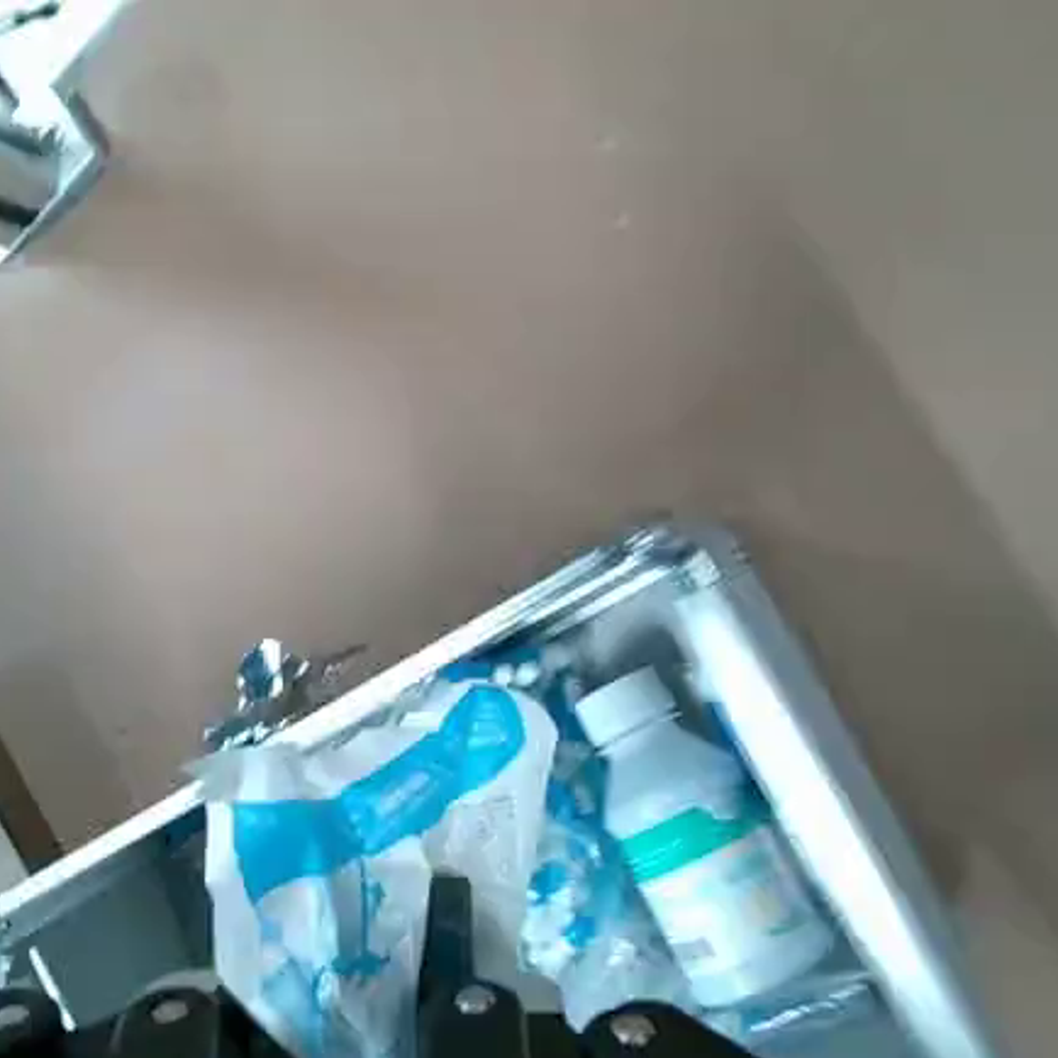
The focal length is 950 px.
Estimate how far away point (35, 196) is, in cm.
37.1
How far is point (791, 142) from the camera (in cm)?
29.3
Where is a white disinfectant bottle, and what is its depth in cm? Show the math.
Position in the image: (691, 822)
Edges: (618, 682), (774, 985)
Apparent size = sqrt((774 - 618)^2 + (985 - 682)^2) = 341 px
Physical size: about 9.7 cm
Depth = focal length * physical size / apparent size = 950 * 9.7 / 341 = 27.0 cm
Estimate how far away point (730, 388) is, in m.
0.31
